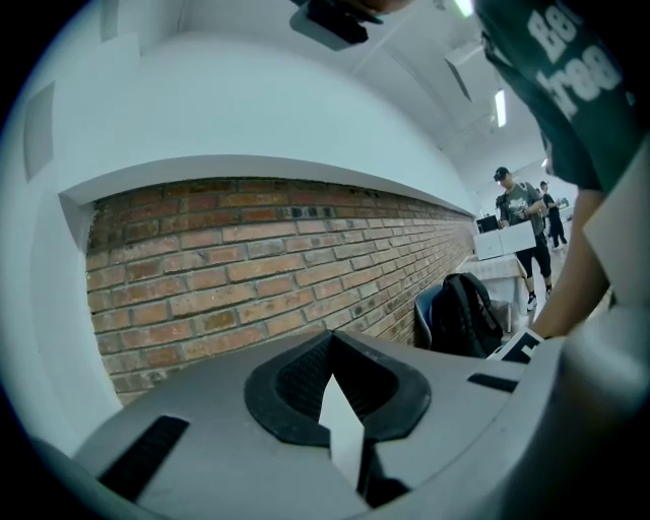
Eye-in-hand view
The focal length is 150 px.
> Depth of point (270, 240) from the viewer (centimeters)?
46.9 centimeters
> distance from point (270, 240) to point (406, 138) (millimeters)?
1464 millimeters
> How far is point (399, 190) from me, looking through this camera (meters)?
0.808 meters
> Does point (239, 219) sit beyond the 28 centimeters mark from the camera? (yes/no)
yes
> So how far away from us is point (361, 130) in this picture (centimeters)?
65.9 centimeters
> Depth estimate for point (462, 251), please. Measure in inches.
65.1 inches
